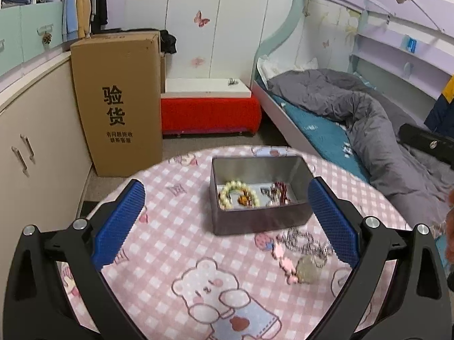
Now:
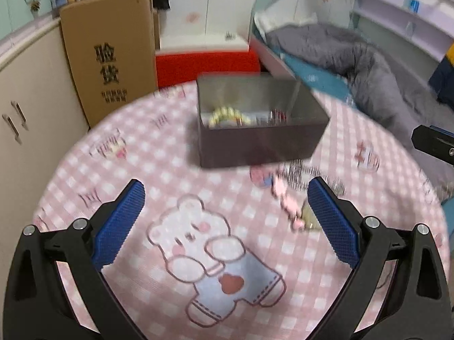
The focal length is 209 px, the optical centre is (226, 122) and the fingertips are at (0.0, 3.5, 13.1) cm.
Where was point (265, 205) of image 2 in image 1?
[267, 264]
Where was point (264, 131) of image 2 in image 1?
[268, 210]
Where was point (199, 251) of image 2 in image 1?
[214, 300]
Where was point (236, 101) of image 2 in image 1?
[244, 174]
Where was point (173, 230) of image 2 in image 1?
[193, 285]
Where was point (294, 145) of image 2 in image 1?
[292, 214]
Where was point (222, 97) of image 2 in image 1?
[233, 172]
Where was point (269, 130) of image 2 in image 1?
[273, 210]
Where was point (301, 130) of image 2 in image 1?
[298, 206]
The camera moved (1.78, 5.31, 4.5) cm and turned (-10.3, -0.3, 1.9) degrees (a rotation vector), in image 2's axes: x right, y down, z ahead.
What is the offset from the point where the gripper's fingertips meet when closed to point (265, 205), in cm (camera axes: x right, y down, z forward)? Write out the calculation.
Same point in image 1: (267, 264)
Lens distortion: too large to triangulate
Depth ≈ 20.2 cm
Right of the camera ≈ 4.1 cm
Down from the camera ≈ 8.6 cm
From the fingertips = (right, down, depth) - fingertips = (4.1, 8.6, 20.2) - (0.0, 3.5, 13.1) = (4.1, 5.1, 7.1) cm
Between the fingers? no
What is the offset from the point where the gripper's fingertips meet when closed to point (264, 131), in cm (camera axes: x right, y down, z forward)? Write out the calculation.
Same point in image 1: (268, 210)
Lens distortion: too large to triangulate
Depth ≈ 20.1 cm
Right of the camera = (x - centre x) × depth / focal length = (264 - 226) × 20.1 / 209 = 3.7 cm
Down from the camera = (y - centre y) × depth / focal length = (131 - 122) × 20.1 / 209 = 0.9 cm
From the fingertips = (right, down, depth) - fingertips = (3.7, 0.9, 20.1) - (0.0, 3.5, 13.1) = (3.7, -2.6, 7.0) cm
Between the fingers? no
